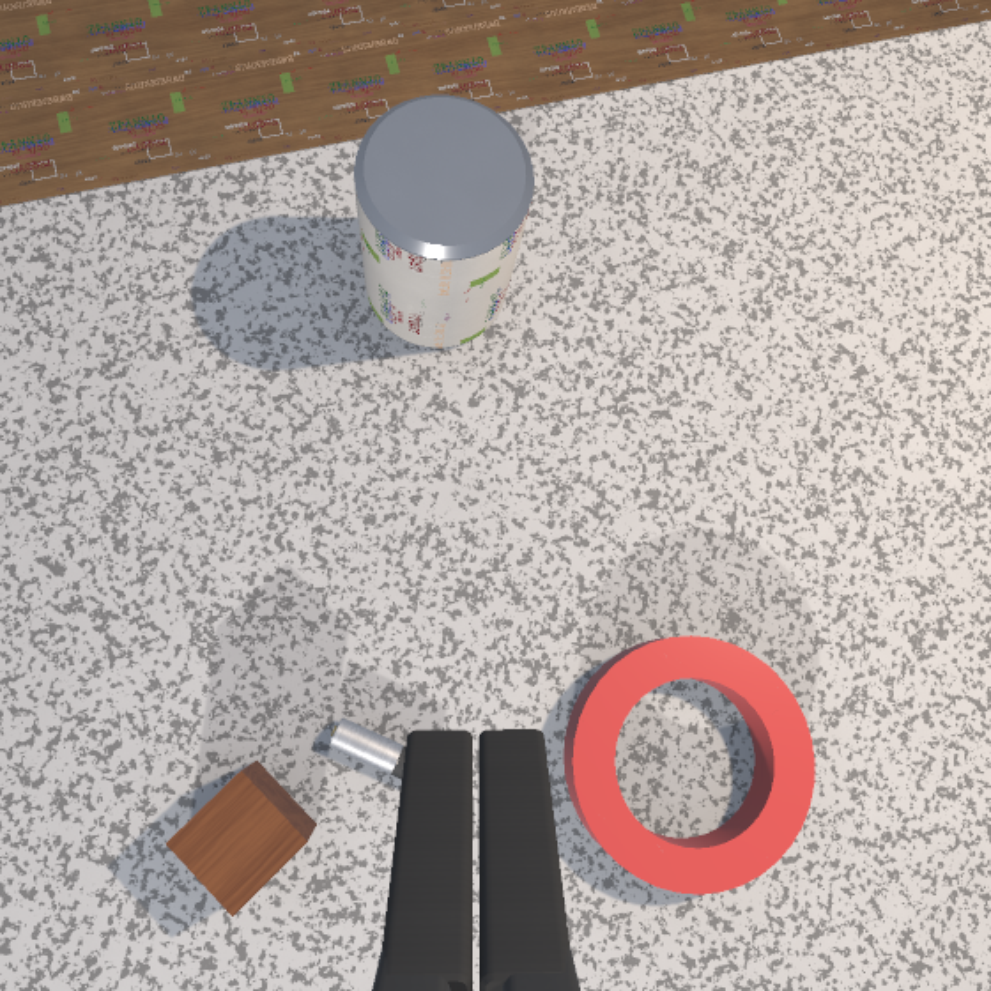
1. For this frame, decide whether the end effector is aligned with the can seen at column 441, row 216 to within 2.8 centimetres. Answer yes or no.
No
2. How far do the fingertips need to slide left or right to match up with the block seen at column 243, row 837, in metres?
About 0.098 metres left.
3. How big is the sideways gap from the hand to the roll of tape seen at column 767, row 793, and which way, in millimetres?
I'd say 135 millimetres right.
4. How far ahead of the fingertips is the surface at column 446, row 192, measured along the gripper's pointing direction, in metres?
Close to 0.273 metres.
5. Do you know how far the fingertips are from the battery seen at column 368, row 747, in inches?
11.6 inches.
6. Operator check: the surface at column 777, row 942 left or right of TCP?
I'm going with right.
